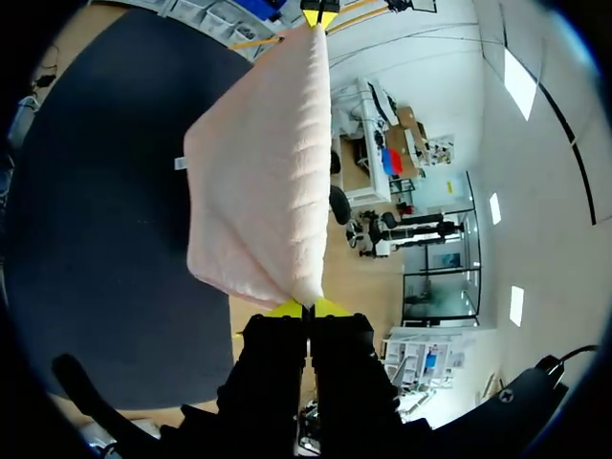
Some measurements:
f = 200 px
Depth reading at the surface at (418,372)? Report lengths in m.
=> 2.41 m
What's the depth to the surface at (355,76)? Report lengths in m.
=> 1.89 m
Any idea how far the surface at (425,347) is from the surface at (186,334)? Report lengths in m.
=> 3.55 m
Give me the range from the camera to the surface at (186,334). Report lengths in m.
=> 0.36 m
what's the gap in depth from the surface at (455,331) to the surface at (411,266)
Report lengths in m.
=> 1.86 m
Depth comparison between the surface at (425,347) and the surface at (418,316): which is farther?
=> the surface at (418,316)
